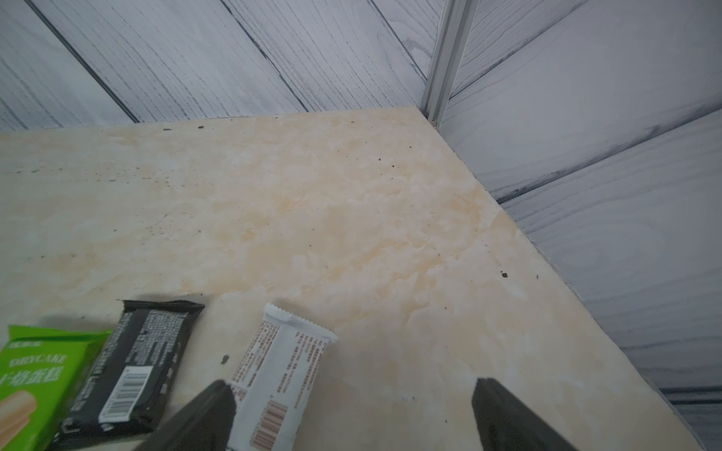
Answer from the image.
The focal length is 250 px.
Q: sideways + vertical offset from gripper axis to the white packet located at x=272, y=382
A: 4.9 centimeters to the left, 4.6 centimeters down.
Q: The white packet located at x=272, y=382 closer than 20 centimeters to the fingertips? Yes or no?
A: Yes.
